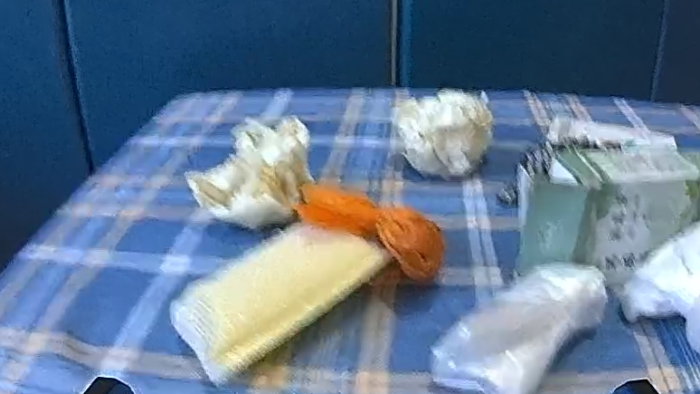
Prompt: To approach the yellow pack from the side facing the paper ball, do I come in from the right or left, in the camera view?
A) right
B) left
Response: A

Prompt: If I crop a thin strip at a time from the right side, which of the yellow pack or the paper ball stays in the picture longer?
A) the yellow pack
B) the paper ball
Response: A

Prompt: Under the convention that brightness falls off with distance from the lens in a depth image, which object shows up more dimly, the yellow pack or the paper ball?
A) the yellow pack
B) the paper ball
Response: B

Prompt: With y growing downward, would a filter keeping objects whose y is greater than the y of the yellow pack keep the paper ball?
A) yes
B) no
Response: B

